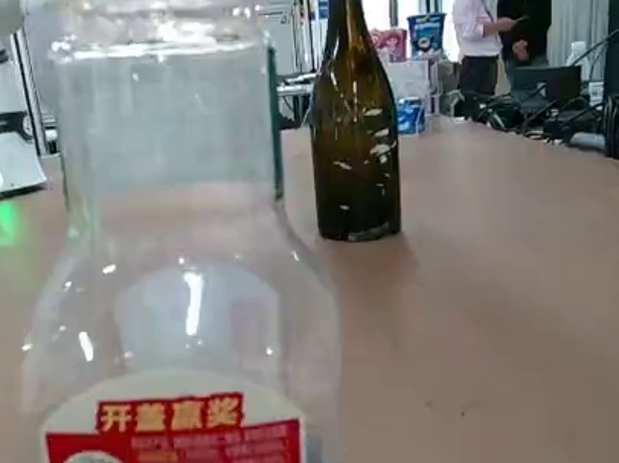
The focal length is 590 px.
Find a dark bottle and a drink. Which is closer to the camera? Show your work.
Dark bottle: at (356, 116), depth ≈ 55.5 cm
Drink: at (182, 363), depth ≈ 9.2 cm
Comparison: 9.2 < 55.5
Closer: drink
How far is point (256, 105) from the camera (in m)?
0.102
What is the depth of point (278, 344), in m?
0.098
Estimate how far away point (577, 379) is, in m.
0.305
